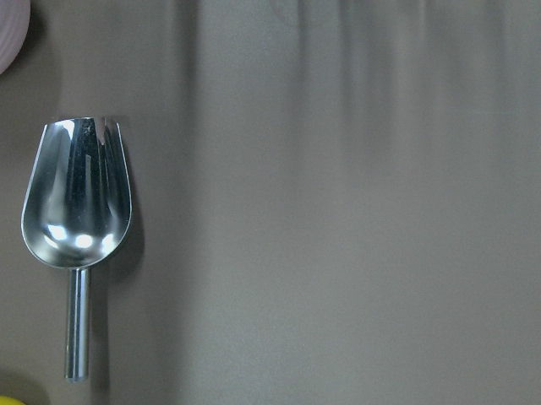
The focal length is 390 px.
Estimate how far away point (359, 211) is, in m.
0.392
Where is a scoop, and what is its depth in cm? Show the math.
Location: (78, 202)
Endpoints: (22, 233), (108, 255)
Size in pixels = √((108 − 22)² + (255 − 233)²) = 89 px
Physical size ≈ 7.6 cm
Depth = focal length × physical size / size in pixels = 390 × 7.6 / 89 = 33.3 cm
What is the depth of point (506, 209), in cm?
39.5
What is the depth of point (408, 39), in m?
0.396
